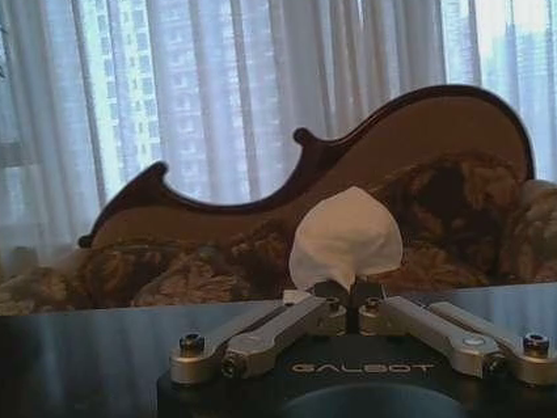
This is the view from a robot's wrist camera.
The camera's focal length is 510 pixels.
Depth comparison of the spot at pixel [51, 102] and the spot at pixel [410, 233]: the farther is the spot at pixel [51, 102].
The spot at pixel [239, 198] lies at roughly 2.57m from the camera.
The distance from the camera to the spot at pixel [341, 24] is 2.36m.
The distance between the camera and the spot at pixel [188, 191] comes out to 2.60m.
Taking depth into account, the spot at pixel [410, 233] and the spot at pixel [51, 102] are 1.97m apart.
